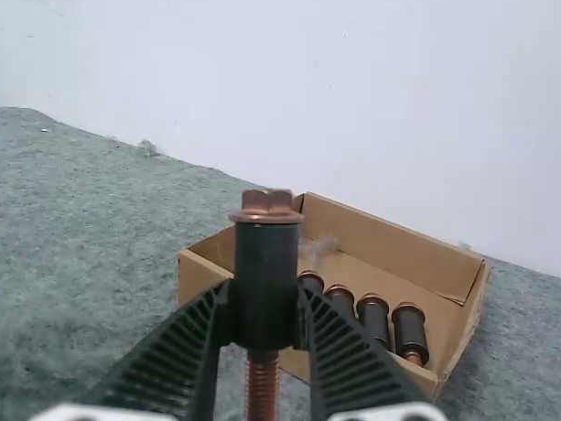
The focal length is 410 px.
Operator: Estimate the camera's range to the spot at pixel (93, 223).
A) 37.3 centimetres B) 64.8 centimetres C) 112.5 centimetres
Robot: A)
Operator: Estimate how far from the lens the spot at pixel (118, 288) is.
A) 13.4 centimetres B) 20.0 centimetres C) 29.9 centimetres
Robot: C)
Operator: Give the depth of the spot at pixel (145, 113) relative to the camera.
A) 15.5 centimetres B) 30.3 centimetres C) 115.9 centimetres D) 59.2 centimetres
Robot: D)
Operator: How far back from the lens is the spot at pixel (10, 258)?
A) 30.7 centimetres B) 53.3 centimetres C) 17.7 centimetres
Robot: A)
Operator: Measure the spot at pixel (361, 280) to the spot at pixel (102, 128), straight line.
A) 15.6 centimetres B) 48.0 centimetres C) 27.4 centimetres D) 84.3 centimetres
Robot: B)
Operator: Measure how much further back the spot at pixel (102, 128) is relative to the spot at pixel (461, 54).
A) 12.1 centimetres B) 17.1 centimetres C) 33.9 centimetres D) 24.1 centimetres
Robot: D)
